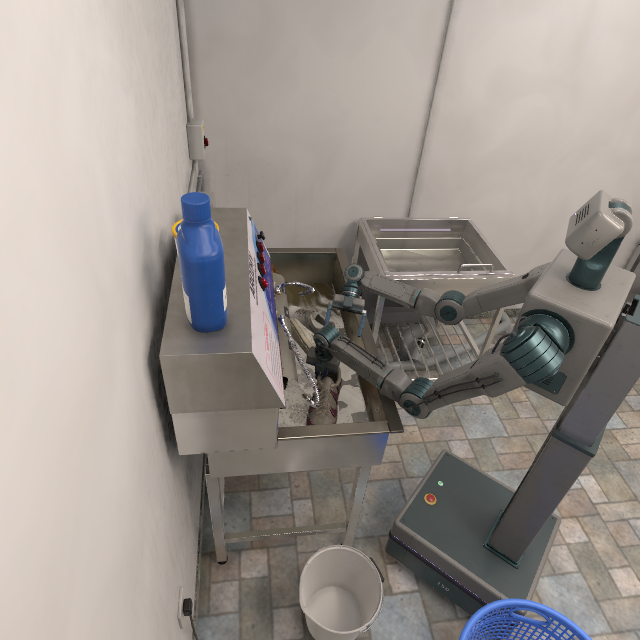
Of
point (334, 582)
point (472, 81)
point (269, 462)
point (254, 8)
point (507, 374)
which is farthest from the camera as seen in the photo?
point (472, 81)

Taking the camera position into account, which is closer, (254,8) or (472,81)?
(254,8)

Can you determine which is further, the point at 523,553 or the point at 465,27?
the point at 465,27

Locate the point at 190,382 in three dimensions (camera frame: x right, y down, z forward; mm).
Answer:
(-288, 139, 1068)

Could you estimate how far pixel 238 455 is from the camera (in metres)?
1.433

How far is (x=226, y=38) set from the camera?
2.019m

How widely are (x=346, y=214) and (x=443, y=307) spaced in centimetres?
119.3

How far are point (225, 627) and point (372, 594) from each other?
542 mm

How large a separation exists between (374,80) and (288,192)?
0.668 meters

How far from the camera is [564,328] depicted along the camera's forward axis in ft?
3.582

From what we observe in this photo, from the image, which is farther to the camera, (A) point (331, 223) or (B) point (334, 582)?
(A) point (331, 223)

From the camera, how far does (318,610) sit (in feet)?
5.844

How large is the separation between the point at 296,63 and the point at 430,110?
67.4 cm

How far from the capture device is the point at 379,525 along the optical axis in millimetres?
2059

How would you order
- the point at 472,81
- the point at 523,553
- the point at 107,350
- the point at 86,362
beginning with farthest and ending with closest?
the point at 472,81
the point at 523,553
the point at 107,350
the point at 86,362

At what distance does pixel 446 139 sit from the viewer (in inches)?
95.52

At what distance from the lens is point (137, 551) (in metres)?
0.896

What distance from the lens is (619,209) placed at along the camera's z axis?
102.8 cm

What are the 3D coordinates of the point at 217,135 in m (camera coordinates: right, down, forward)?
(-0.483, -0.870, 2.264)

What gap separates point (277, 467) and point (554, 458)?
32.22 inches

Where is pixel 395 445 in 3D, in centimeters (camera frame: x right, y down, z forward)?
(37.5, 62.4, 238.8)

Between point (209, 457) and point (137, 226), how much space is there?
745 mm

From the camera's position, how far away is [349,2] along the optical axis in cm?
199.6
